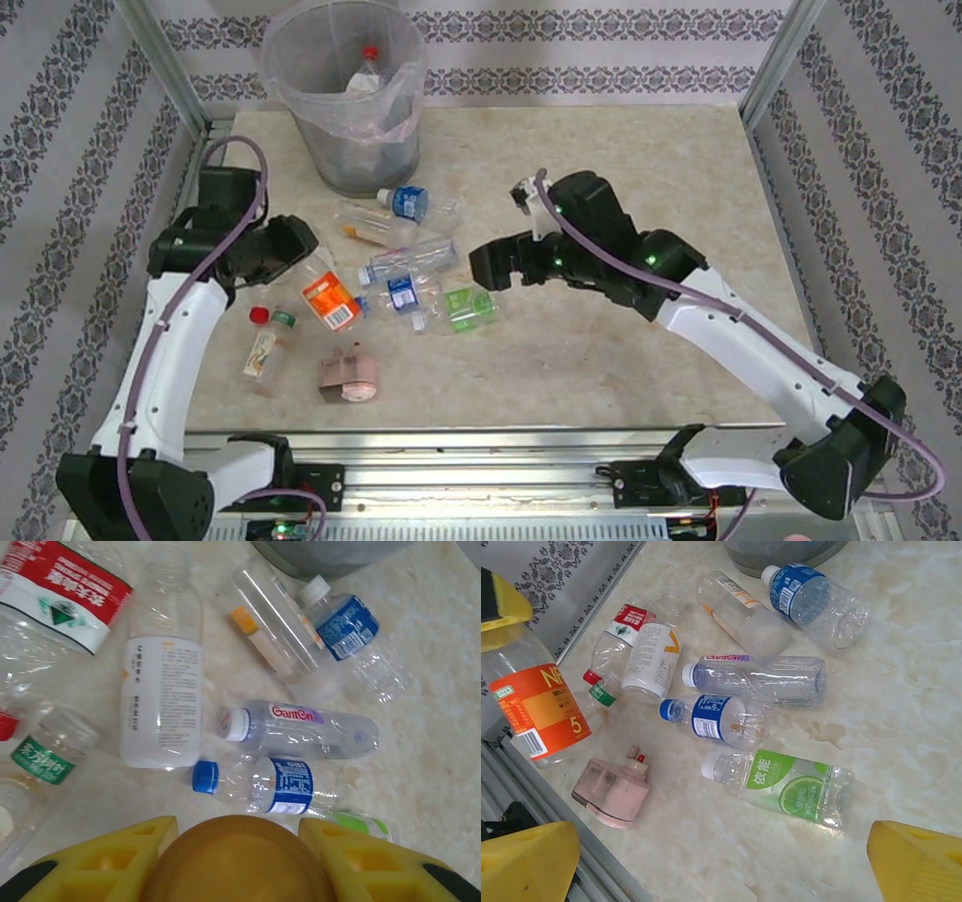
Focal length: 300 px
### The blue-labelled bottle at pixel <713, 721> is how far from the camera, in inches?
The depth is 13.2 in.

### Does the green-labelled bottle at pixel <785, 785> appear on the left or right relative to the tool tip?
From what I can see, right.

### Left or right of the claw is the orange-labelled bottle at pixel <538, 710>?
Left, judging by the image.

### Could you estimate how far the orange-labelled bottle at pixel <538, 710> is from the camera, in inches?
The camera is 10.0 in from the orange-labelled bottle at pixel <538, 710>.

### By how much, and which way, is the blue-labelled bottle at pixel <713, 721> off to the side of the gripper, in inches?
That's 0.3 in left.

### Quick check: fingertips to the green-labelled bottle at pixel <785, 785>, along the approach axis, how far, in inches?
Around 6.3 in forward.

